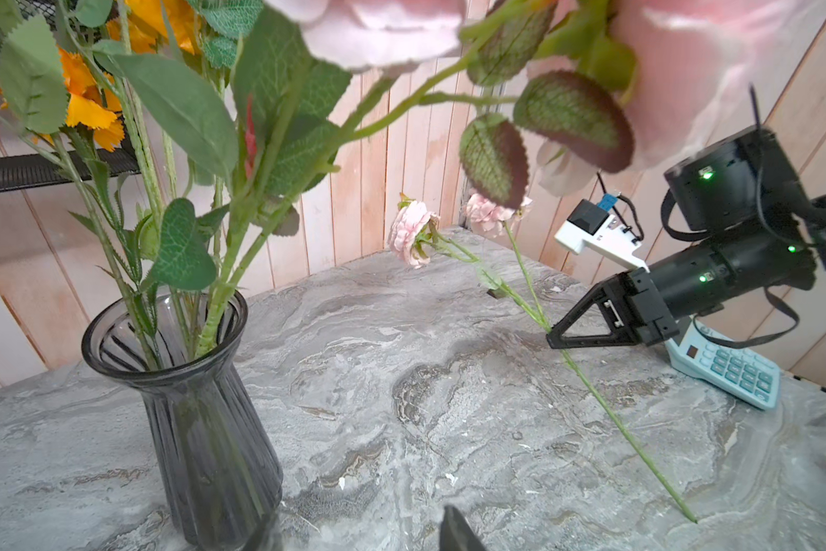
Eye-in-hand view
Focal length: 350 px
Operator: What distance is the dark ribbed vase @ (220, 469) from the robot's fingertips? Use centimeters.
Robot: 21.2 cm
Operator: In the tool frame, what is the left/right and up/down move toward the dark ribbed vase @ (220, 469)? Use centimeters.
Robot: left by 10.7 cm and down by 12.7 cm
